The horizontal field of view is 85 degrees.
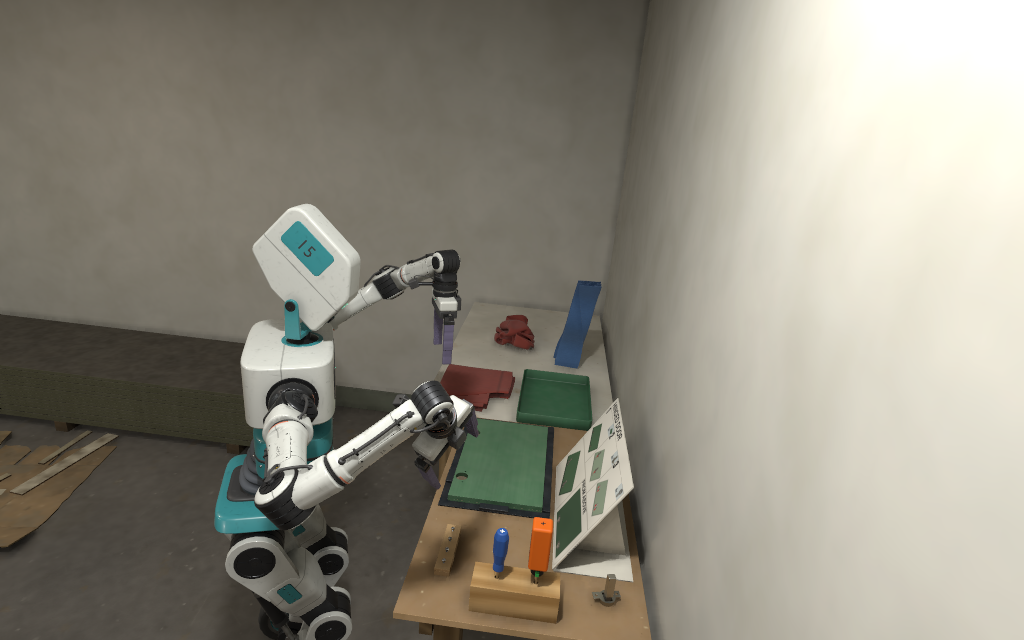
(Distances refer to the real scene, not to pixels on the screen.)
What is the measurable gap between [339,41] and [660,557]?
9.136ft

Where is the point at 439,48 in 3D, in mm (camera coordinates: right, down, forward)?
(-364, -1363, 2801)

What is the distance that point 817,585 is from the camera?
0.589 metres

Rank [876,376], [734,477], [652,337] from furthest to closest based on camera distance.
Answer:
[652,337], [734,477], [876,376]

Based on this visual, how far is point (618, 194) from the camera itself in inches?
116.42

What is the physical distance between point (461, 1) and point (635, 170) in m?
1.219

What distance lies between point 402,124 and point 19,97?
2.166 m

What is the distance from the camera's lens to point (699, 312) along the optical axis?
1.167 metres

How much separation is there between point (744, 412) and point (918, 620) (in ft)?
1.399

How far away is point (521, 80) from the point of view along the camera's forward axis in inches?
110.81

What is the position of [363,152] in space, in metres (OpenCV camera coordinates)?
(-0.801, -0.904, 3.012)

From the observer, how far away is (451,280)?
150.1cm

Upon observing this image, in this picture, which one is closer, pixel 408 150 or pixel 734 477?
pixel 734 477

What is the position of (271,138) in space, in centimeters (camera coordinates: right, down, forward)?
(-130.7, -98.7, 303.4)

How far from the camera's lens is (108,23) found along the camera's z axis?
114.74 inches

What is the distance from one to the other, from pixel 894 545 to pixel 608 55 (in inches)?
106.84

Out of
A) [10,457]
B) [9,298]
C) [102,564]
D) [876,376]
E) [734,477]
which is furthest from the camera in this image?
[9,298]

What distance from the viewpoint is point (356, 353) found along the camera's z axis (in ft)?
11.245

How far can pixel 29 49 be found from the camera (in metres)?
2.999

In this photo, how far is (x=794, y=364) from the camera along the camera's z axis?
0.701 meters

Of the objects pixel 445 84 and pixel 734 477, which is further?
pixel 445 84

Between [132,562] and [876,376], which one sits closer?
[876,376]

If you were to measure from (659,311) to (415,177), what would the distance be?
6.170 ft
